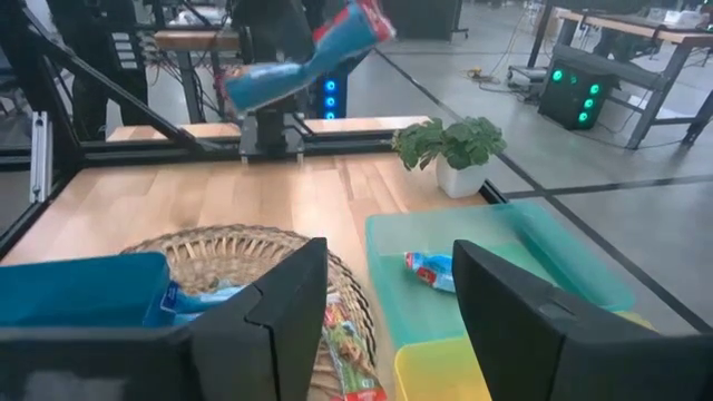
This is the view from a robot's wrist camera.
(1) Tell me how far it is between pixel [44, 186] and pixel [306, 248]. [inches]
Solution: 27.1
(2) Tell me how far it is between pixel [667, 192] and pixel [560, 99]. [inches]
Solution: 52.6
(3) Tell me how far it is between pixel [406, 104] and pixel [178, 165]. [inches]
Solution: 118.5
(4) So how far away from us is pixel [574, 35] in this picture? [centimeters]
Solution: 353.8
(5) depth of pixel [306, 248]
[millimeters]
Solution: 95
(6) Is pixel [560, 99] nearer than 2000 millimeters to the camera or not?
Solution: No.
